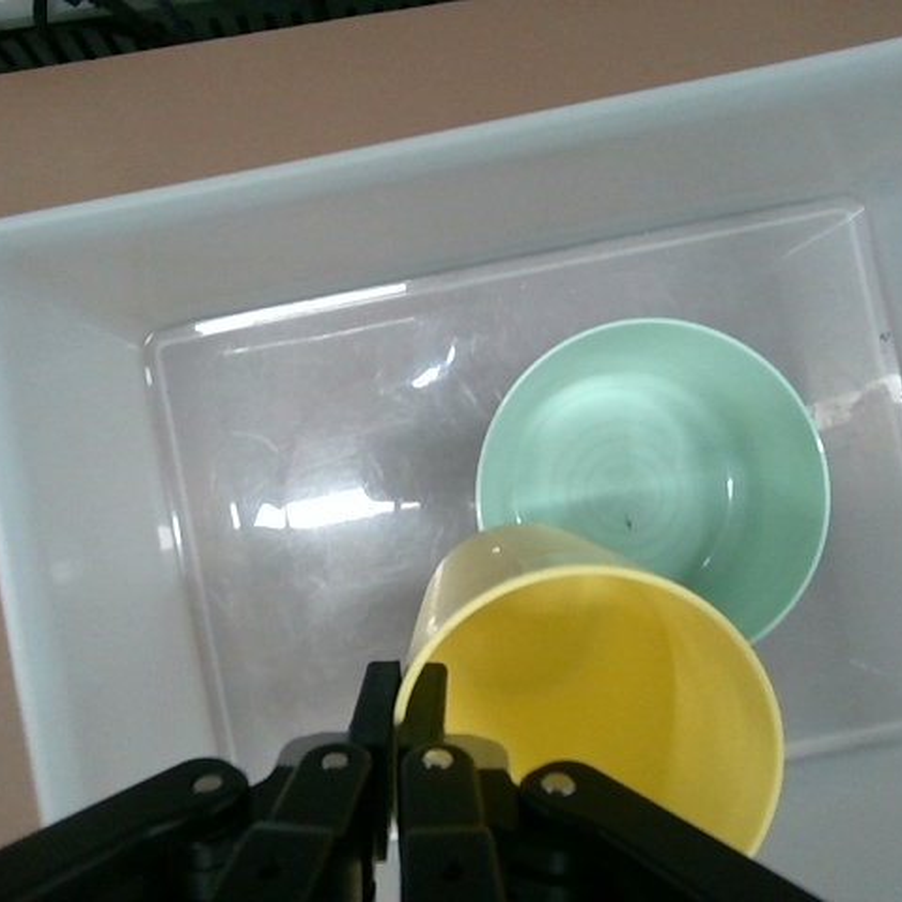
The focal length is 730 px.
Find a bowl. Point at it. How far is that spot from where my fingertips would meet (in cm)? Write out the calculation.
Where the fingertips would meet: at (403, 734), depth ≈ 16.4 cm
Bowl: at (651, 470), depth ≈ 29.4 cm
Forward = object depth - fingertip depth = 29.4 - 16.4 = 13.0 cm
Right of the fingertips ≈ 9.2 cm
Down from the fingertips ≈ -5.8 cm
Straight-line distance = √(forward² + right² + down²) = √(13.0² + 9.2² + (-5.8)²) = 16.9 cm
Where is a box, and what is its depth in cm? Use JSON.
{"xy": [68, 564], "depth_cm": 22.6}
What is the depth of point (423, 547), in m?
0.293
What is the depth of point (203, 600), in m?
0.294
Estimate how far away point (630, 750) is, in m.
0.186
